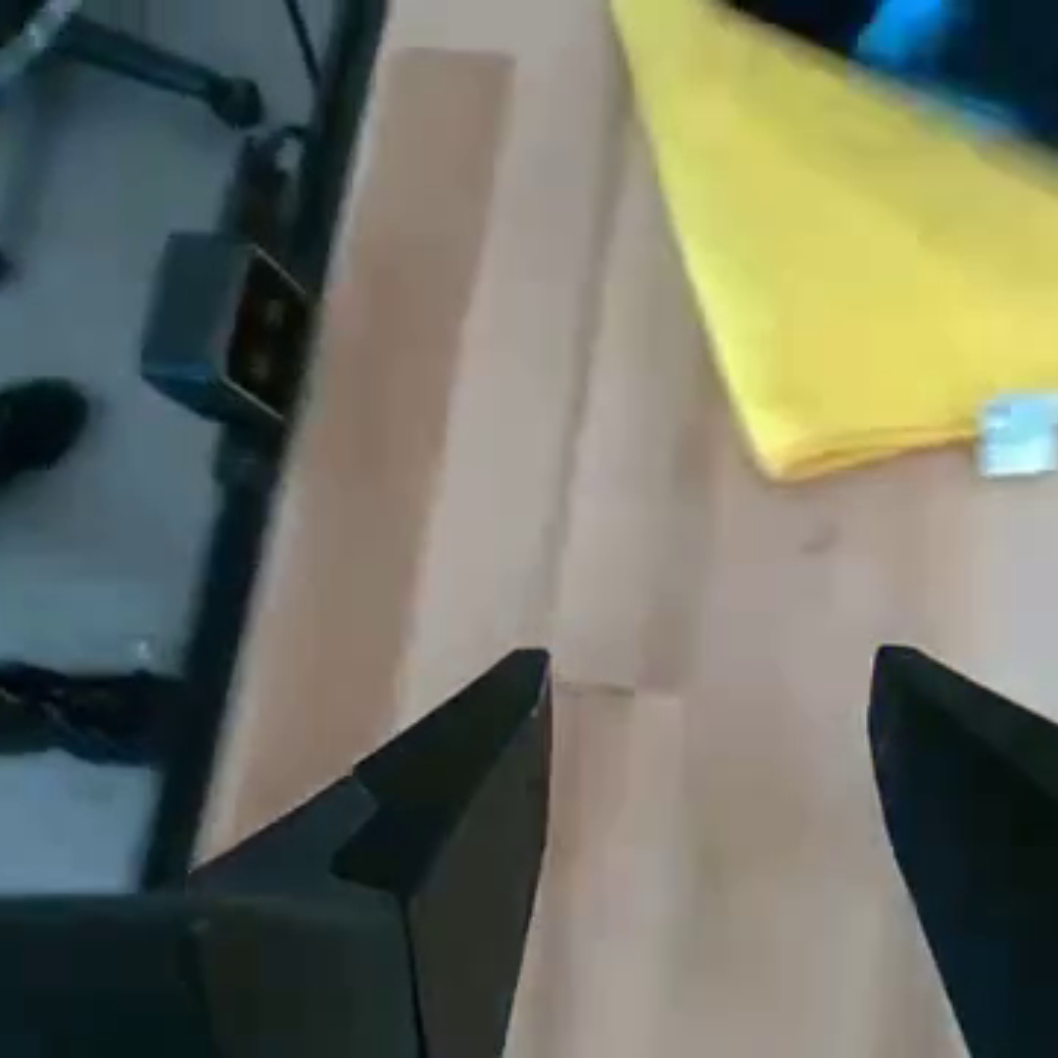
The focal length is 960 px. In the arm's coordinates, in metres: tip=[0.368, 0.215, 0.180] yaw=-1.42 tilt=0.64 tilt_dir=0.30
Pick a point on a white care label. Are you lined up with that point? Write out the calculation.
White care label: pixel (1024, 412)
Spot straight below the gripper: (729, 759)
Offset right in the picture ≈ 0.094 m
Offset up in the picture ≈ 0.103 m
Picture right, in the arm's axes = (cos(yaw), sin(yaw)) = (cos(-1.42), sin(-1.42)) = (0.150, -0.989)
Picture up, in the arm's axes = (-sin(yaw), cos(yaw)) = (0.989, 0.150)
Move = offset right × picture right + offset up × picture up = 0.094 × (0.150, -0.989) + 0.103 × (0.989, 0.150) = (0.116, -0.078) m
Goal = tip + move = (0.368, 0.215) + (0.116, -0.078) = (0.484, 0.137) m
Length of the move = √(0.116² + (-0.078)²) = 0.140 m
Lined up (within 0.02 m)? 0.140 ≥ 0.02, so no
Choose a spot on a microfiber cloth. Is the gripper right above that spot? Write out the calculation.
Microfiber cloth: pixel (933, 277)
Spot straight below the gripper: (729, 759)
Offset right in the picture ≈ 0.069 m
Offset up in the picture ≈ 0.148 m
Picture right, in the arm's axes = (cos(yaw), sin(yaw)) = (cos(-1.42), sin(-1.42)) = (0.150, -0.989)
Picture up, in the arm's axes = (-sin(yaw), cos(yaw)) = (0.989, 0.150)
Move = offset right × picture right + offset up × picture up = 0.069 × (0.150, -0.989) + 0.148 × (0.989, 0.150) = (0.157, -0.046) m
Goal = tip + move = (0.368, 0.215) + (0.157, -0.046) = (0.525, 0.169) m
Length of the move = √(0.157² + (-0.046)²) = 0.164 m
Lined up (within 0.02 m)? 0.164 ≥ 0.02, so no
